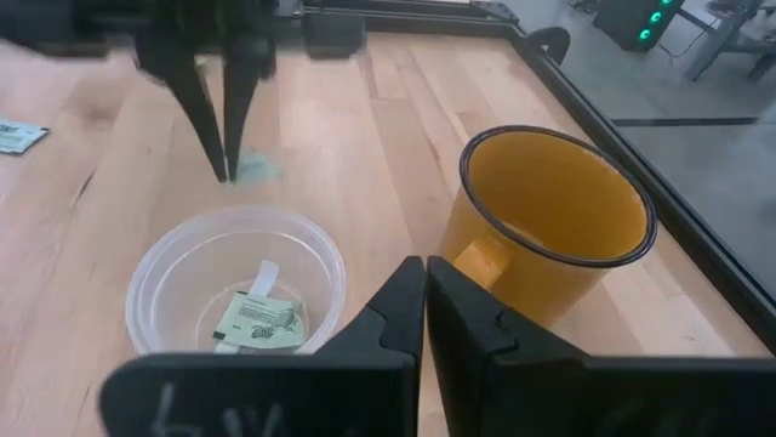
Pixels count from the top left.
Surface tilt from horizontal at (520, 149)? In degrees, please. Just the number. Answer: 70
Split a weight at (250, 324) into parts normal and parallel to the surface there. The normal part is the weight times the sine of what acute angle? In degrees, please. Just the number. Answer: 87
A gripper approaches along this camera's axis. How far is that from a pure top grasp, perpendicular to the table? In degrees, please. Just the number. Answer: 43
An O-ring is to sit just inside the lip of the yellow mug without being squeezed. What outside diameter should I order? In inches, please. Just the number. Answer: 4
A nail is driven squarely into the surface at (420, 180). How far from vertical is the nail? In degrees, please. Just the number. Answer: 0
